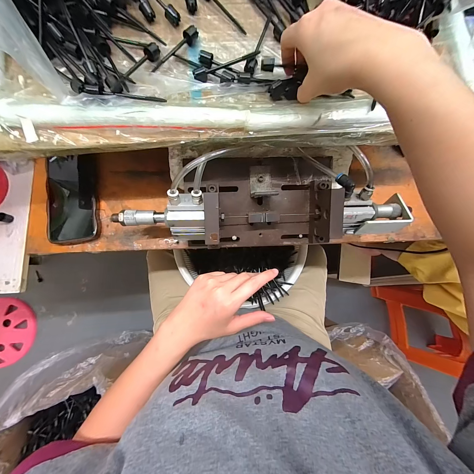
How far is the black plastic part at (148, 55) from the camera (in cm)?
25.2
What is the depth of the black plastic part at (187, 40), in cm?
25.7
